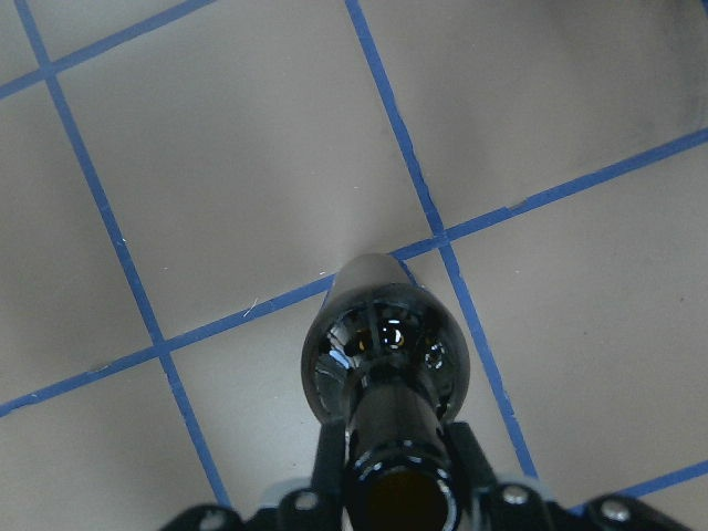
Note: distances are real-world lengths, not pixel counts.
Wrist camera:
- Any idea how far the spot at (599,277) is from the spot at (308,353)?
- Approximately 26.5 centimetres.
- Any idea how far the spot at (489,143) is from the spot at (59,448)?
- Approximately 42.9 centimetres.
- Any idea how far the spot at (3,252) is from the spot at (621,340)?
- Approximately 49.7 centimetres.
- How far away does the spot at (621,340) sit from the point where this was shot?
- Estimated at 39.0 centimetres.
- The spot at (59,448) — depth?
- That's 42.6 centimetres.
